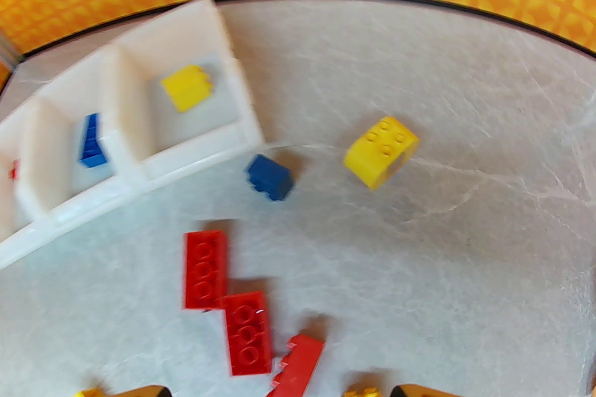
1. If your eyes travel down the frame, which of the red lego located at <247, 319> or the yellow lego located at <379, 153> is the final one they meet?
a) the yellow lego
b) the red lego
b
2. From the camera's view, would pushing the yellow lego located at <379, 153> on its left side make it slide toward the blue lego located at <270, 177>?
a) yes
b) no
b
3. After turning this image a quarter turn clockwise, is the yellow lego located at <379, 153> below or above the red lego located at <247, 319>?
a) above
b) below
b
